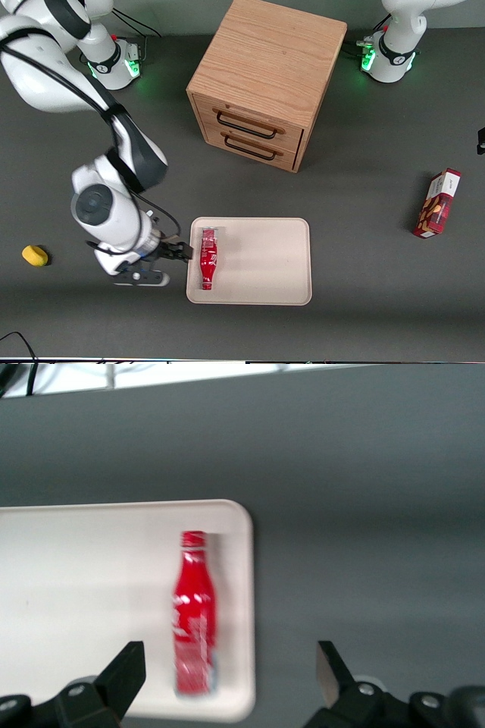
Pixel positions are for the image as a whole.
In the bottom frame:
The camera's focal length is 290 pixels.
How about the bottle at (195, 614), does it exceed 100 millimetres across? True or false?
False
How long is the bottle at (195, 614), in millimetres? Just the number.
190
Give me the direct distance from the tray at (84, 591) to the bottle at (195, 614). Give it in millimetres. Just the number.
167
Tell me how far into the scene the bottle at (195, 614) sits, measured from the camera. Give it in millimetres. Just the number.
329
